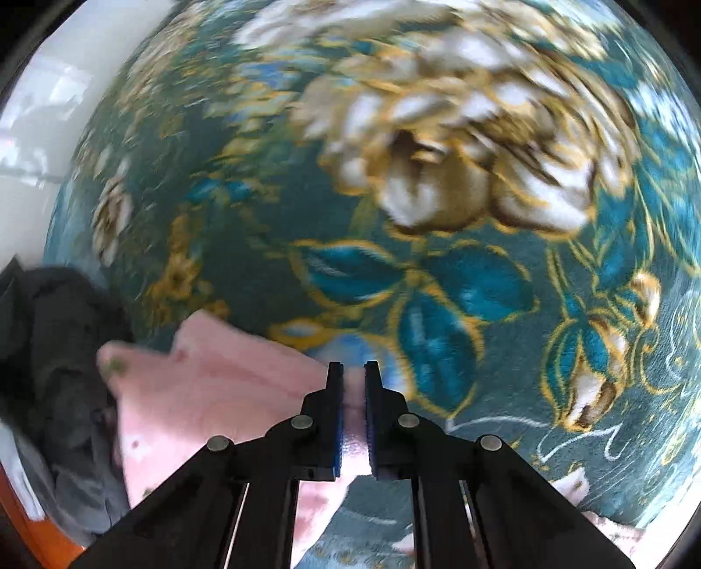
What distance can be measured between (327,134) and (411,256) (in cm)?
8.7

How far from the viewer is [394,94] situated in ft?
0.398

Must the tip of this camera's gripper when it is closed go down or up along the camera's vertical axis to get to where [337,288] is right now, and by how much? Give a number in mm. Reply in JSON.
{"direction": "up", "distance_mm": 40}

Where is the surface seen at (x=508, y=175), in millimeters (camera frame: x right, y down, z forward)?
(76, -58, 104)

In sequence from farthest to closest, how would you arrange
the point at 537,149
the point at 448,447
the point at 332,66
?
the point at 332,66 > the point at 537,149 > the point at 448,447

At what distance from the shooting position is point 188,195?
177 mm

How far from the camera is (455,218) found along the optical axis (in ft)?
0.375

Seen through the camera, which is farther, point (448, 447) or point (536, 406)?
point (536, 406)

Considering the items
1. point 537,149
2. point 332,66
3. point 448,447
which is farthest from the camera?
point 332,66

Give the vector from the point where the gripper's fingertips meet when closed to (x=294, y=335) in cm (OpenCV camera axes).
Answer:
(-3.1, -1.5, 1.4)

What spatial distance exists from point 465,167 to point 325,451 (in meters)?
0.132

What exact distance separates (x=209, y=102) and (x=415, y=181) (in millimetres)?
211

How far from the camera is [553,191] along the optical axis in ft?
0.316

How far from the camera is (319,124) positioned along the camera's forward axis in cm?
13.7

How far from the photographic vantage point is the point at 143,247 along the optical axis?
0.662 feet

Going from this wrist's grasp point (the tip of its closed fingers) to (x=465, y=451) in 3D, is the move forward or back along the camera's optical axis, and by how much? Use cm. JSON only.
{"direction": "back", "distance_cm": 6.4}

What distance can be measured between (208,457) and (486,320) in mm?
120

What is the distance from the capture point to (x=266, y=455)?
0.211 ft

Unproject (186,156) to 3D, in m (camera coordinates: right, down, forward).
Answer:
(-0.144, -0.123, 0.181)

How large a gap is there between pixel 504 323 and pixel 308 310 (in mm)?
98

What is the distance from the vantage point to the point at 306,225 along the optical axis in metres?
0.140

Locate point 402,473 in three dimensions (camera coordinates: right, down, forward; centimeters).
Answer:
(1.5, 5.1, 6.5)

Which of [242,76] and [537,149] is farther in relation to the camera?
[242,76]

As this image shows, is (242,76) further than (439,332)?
Yes

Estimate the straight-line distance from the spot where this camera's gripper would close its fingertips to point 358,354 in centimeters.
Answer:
0.8

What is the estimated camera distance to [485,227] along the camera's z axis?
110 mm

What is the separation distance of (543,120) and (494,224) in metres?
0.074
